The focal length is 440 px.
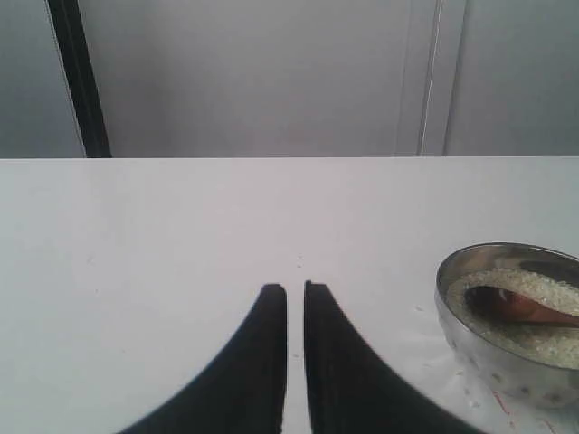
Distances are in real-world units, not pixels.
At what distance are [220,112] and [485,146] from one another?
61.1 centimetres

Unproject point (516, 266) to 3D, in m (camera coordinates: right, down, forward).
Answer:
(0.187, 0.057, 0.368)

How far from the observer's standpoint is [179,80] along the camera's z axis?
985mm

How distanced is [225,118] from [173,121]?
123mm

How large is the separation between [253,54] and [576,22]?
0.650m

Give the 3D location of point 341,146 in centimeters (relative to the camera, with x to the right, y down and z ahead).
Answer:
(12.6, -11.7, 104.3)

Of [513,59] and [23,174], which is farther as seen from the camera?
[513,59]

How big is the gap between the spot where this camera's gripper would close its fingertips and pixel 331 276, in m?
0.314

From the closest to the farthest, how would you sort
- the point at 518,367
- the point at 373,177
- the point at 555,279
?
the point at 518,367
the point at 555,279
the point at 373,177

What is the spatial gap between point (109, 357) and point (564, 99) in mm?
1017

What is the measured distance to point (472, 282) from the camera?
14.29 inches

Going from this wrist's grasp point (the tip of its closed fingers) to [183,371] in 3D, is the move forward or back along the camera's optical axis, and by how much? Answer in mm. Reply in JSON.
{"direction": "forward", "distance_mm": 209}

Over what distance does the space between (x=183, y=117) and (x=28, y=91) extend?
1.036 feet

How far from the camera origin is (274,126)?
1021mm

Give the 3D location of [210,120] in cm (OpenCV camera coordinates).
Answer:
(-17.8, -17.5, 102.4)

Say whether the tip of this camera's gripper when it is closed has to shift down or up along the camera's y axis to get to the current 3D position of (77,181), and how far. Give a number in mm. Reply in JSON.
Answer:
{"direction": "up", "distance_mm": 54}

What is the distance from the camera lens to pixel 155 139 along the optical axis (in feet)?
3.457

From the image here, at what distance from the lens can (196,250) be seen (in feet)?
1.560

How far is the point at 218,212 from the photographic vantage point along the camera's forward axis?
0.551 metres

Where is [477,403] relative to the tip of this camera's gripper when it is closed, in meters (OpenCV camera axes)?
(0.123, 0.105, 0.178)

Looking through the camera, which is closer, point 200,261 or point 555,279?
point 555,279

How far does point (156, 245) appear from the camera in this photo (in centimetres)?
48.4

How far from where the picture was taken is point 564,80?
947 mm

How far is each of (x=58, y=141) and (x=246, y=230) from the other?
68.0cm

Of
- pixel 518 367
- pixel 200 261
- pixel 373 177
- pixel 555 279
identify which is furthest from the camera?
pixel 373 177

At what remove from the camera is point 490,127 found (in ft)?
3.298

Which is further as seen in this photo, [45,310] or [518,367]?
[45,310]
